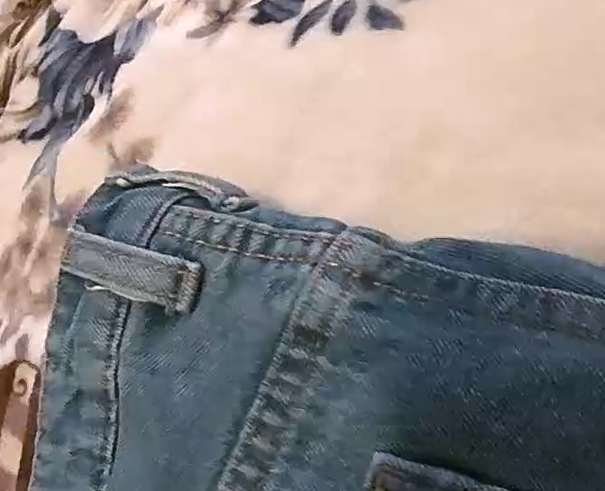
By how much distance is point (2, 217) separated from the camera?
256mm

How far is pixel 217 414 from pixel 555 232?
9.4 cm

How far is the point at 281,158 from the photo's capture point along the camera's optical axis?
17.6 cm

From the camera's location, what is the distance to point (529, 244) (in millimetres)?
130

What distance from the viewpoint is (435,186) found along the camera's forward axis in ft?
0.484

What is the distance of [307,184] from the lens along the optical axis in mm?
167

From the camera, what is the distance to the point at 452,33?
0.542 ft

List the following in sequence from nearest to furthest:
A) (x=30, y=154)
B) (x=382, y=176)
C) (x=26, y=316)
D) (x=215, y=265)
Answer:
(x=215, y=265), (x=382, y=176), (x=26, y=316), (x=30, y=154)

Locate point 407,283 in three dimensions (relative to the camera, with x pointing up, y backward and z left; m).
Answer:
(-0.008, -0.114, -0.022)

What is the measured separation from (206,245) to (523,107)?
0.306 feet

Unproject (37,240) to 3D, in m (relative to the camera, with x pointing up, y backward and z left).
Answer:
(0.009, -0.231, 0.121)

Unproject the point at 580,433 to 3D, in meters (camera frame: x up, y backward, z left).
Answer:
(-0.035, -0.091, -0.053)

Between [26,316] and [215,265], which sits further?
[26,316]

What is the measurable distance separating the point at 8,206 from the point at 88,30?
0.345ft

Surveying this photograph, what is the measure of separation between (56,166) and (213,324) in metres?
0.163

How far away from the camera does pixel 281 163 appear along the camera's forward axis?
175 mm

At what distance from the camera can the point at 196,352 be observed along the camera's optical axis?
0.127 meters

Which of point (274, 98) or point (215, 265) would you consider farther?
point (274, 98)

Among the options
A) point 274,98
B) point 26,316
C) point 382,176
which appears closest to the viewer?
point 382,176

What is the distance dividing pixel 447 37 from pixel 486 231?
0.071 meters

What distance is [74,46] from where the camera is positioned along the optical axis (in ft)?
0.923

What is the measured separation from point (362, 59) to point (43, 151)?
0.553 ft

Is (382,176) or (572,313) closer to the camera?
(572,313)
